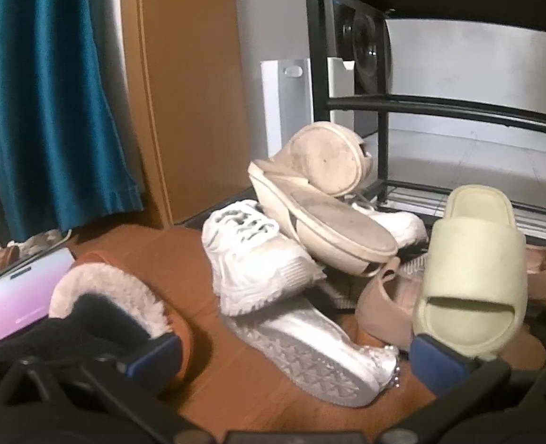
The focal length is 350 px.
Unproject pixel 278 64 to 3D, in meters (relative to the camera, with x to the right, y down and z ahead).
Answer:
(0.010, -0.403, 0.835)

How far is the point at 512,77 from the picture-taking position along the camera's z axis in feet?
4.291

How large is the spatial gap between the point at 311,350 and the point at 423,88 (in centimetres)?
171.2

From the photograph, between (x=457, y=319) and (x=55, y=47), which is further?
(x=55, y=47)

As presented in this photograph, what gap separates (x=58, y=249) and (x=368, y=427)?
28.59 inches

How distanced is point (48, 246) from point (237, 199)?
50.5 cm

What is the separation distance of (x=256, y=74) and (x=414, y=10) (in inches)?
18.61

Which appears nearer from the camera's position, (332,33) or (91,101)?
(91,101)

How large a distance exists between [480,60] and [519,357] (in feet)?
5.344

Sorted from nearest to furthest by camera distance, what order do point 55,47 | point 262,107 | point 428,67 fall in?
1. point 55,47
2. point 262,107
3. point 428,67

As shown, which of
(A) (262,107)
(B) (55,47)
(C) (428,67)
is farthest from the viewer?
(C) (428,67)

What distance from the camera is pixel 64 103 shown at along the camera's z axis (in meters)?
0.637

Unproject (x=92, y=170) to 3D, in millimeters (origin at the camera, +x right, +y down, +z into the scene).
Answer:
(-414, -125, 728)

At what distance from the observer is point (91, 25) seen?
0.574 metres

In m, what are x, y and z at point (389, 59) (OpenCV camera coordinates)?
(0.576, -0.841, 1.597)

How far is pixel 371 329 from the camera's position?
324 millimetres

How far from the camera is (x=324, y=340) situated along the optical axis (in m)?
0.295

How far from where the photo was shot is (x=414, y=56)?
157.3 centimetres

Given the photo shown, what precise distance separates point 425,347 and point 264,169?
34.5cm

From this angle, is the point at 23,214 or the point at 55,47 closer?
the point at 55,47

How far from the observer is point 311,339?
11.73 inches

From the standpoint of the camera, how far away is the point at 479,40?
4.377 feet

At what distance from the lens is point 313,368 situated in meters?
0.304
